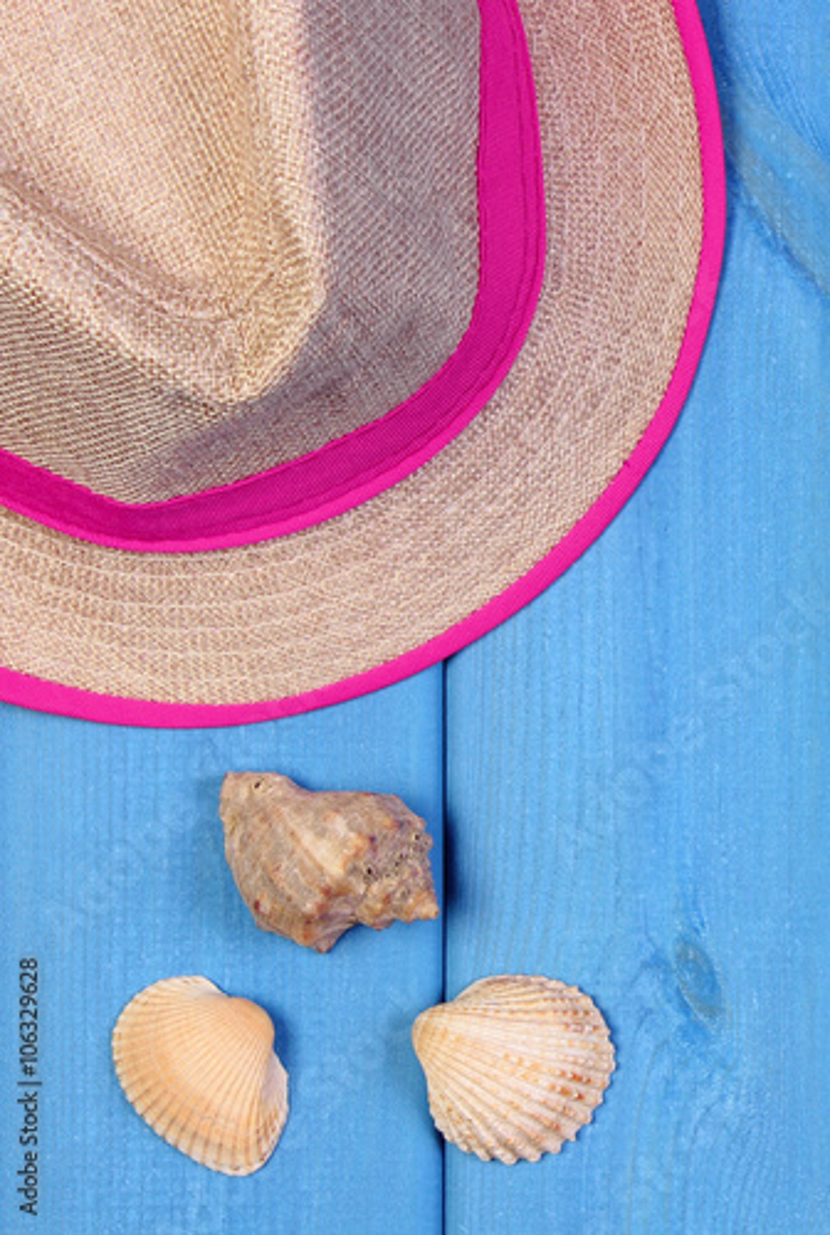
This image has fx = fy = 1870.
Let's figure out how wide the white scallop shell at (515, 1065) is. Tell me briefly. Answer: The physical width of the white scallop shell at (515, 1065) comes out to 0.045 meters.
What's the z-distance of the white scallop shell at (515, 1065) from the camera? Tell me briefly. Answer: The white scallop shell at (515, 1065) is at a depth of 0.450 meters.
